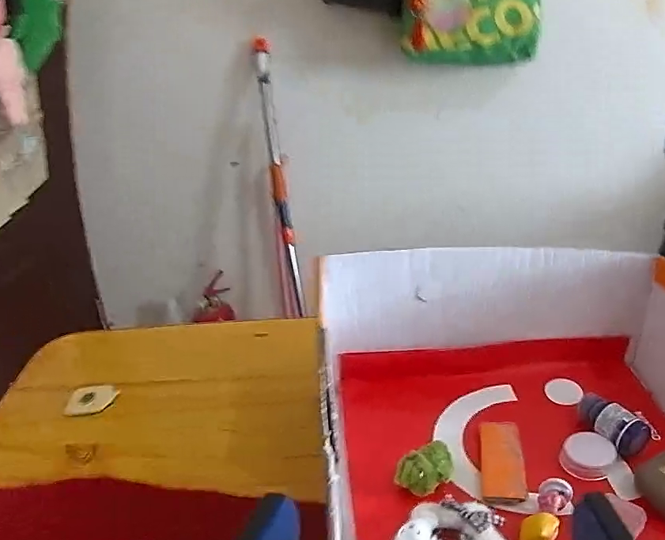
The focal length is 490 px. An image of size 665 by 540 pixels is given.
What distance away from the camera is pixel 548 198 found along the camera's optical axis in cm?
126.0

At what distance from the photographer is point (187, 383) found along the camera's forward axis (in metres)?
0.406

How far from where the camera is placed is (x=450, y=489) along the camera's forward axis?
0.875ft

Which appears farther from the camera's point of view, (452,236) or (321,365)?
(452,236)

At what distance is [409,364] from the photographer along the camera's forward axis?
1.215ft

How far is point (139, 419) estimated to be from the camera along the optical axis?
0.365 m

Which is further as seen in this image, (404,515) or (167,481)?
(167,481)

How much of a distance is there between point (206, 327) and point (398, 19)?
3.196 feet

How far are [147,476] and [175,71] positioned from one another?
3.941 feet

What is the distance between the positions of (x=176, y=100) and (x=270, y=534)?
1.360 m

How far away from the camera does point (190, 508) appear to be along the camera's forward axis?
270 millimetres

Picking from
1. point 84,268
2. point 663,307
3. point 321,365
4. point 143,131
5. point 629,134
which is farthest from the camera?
point 84,268

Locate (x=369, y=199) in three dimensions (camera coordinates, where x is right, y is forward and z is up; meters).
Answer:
(0.097, 1.325, 0.194)

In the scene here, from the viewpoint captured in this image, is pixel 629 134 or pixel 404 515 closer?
pixel 404 515

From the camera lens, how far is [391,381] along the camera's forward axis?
14.65 inches

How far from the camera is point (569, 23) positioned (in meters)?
1.056

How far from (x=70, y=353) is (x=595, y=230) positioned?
1.334 meters

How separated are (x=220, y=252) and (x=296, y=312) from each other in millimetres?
299

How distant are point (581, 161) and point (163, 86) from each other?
3.844ft

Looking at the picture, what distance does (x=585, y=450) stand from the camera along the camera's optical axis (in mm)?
271

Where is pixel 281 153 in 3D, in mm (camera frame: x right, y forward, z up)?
(-144, 1297, 318)

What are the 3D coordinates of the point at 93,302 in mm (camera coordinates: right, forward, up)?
(-803, 1487, -67)

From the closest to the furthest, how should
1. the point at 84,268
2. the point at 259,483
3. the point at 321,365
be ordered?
the point at 321,365, the point at 259,483, the point at 84,268
